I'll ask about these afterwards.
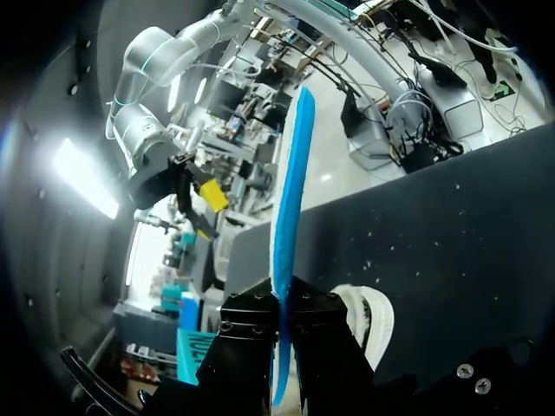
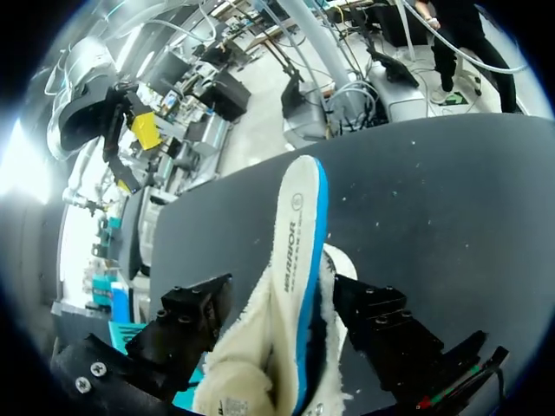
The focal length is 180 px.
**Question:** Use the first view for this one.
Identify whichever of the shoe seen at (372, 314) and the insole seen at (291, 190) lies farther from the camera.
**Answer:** the shoe

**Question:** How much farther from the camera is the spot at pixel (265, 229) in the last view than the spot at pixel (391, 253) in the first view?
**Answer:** 5.3 centimetres

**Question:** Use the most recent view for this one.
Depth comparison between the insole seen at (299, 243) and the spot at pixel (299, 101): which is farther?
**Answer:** the spot at pixel (299, 101)

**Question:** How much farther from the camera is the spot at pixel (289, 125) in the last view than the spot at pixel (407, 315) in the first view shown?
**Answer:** 76.3 centimetres

